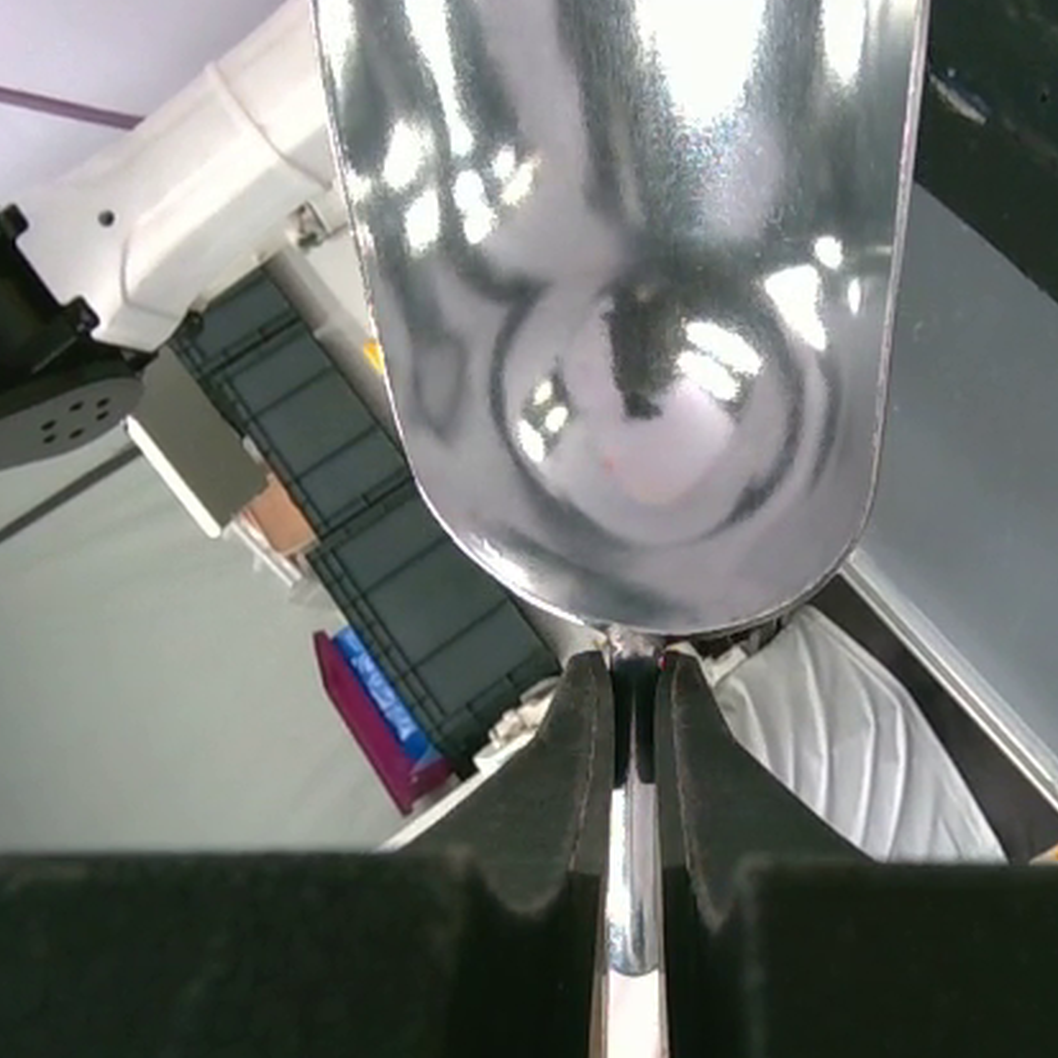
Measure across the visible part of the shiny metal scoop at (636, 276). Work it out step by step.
True span ≈ 5.5 cm
Endpoints: (367, 276), (895, 276)
Span in the image = 895 - 367 = 528 px
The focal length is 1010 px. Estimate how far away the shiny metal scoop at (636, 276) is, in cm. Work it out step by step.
Depth = focal length · true span / span in the image = 1010 · 5.5 / 528 = 10.5 cm
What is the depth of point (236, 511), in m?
0.990
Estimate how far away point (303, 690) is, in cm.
267.0
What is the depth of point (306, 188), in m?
0.405
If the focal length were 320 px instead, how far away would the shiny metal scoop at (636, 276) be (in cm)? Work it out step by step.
Depth = focal length · true span / span in the image = 320 · 5.5 / 528 = 3.3 cm
